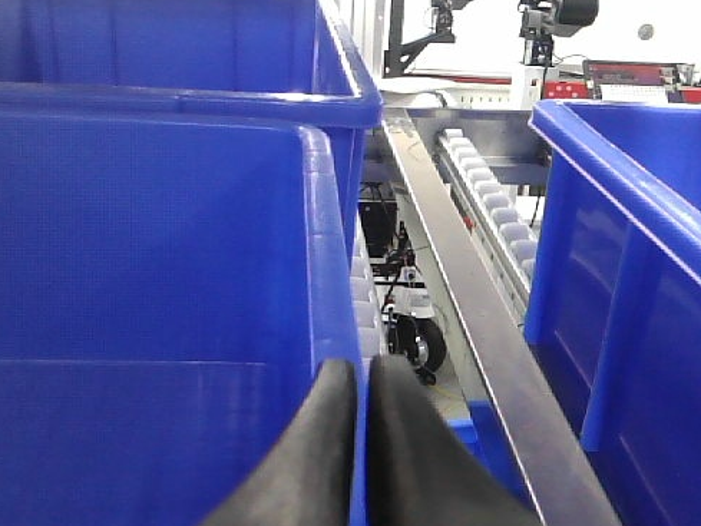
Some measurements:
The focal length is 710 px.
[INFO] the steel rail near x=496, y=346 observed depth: 45.9 cm
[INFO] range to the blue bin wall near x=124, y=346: 44.1 cm
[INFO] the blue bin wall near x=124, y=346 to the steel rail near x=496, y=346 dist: 23.3 cm
